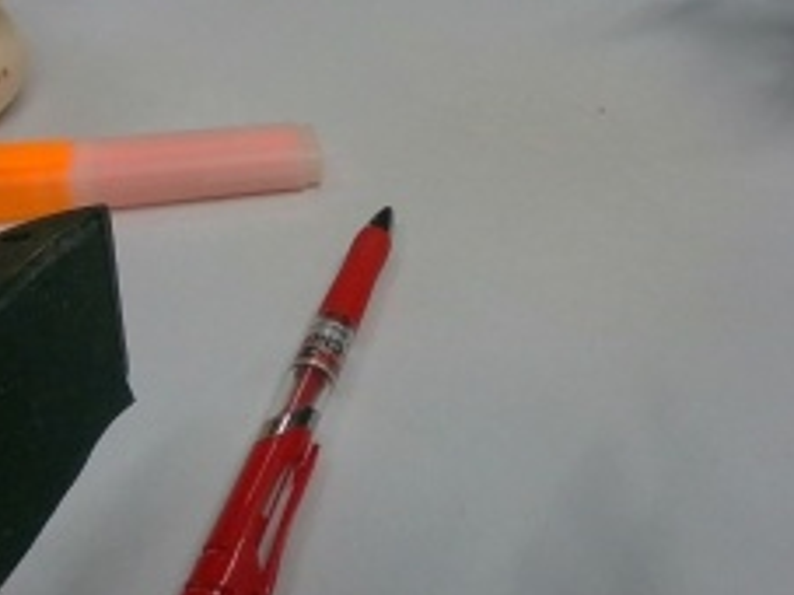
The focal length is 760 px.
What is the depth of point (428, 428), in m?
0.187
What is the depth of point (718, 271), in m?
0.243
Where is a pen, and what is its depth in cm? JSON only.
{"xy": [236, 572], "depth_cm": 14.6}
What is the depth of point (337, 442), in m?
0.182
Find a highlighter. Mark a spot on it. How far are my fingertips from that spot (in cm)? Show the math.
Where the fingertips would meet: at (487, 257), depth ≈ 11.4 cm
Highlighter: at (19, 180), depth ≈ 23.2 cm
Forward = object depth − fingertip depth = 23.2 − 11.4 = 11.8 cm
Right of the fingertips ≈ -13.4 cm
Down from the fingertips ≈ -1.6 cm
Total distance = √(forward² + right² + down²) = √(11.8² + (-13.4)² + (-1.6)²) = 17.9 cm
